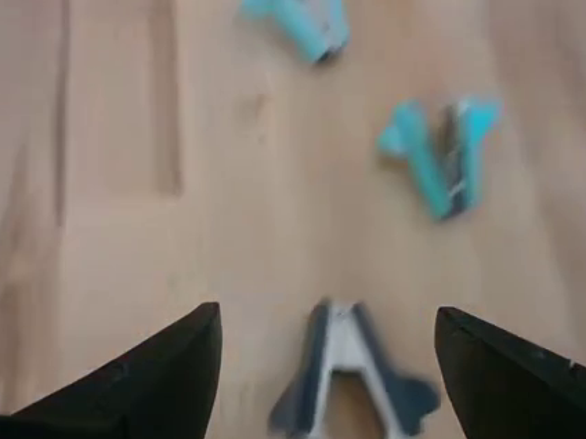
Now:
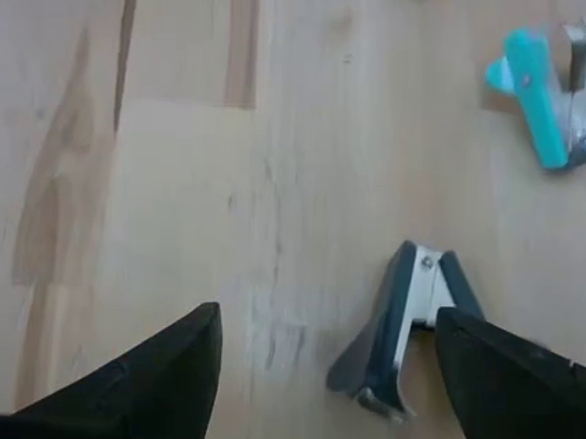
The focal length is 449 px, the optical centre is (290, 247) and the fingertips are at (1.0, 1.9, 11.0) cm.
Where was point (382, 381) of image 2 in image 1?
[312, 423]
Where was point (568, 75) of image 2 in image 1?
[445, 136]
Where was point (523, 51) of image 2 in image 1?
[406, 124]
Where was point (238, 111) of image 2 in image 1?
[170, 199]
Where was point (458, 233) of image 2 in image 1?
[366, 284]
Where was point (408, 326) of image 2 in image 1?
[329, 373]
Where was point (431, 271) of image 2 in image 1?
[345, 321]
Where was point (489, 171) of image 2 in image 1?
[388, 225]
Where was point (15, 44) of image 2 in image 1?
out of view
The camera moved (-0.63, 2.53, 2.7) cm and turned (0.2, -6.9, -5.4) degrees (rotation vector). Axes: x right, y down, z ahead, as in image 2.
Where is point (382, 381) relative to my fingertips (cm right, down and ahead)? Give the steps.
In image 1: (312, 423)
Lens distortion: small
Without the rotation = (312, 423) rotated by (-0.2, 6.9, 5.4) degrees = (350, 431)
Shift in y = 431 − 381 = 50 px
Pixels from centre = 431 − 247 = 184 px
Depth = (focal length × move down − pixels from centre × move ahead) / shift = (449 × 2.53 − 184 × 2.7) / 50 = (1135.97 − 496.8) / 50 = 639.17 / 50 = 12.8 cm
Right of the camera = (x − centre x) × depth / focal length = (382 − 290) × 12.8 / 449 = 2.6 cm
Down from the camera = (y − centre y) × depth / focal length = (381 − 247) × 12.8 / 449 = 3.8 cm
From the fingertips = (right, down, depth) − fingertips = (2.6, 3.8, 12.8) − (1.0, 1.9, 11.0) = (1.6, 1.9, 1.8) cm
If I closed now, would that point be between the fingertips? no
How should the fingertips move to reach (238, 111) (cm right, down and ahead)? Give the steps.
In image 1: (170, 199)
Lens distortion: small
Without the rotation = (170, 199) rotated by (-0.2, 6.9, 5.4) degrees = (231, 193)
Shift in y = 193 − 111 = 82 px
Pixels from centre = 193 − 247 = -54 px
Depth = (focal length × move down − pixels from centre × move ahead) / shift = (449 × 2.53 − (-54) × 2.7) / 82 = (1135.97 − (-145.8)) / 82 = 1281.77 / 82 = 15.6 cm
Right of the camera = (x − centre x) × depth / focal length = (238 − 290) × 15.6 / 449 = -1.8 cm
Down from the camera = (y − centre y) × depth / focal length = (111 − 247) × 15.6 / 449 = -4.7 cm
From the fingertips = (right, down, depth) − fingertips = (-1.8, -4.7, 15.6) − (1.0, 1.9, 11.0) = (-2.8, -6.6, 4.6) cm
If I closed now, would that point be between the fingertips? no
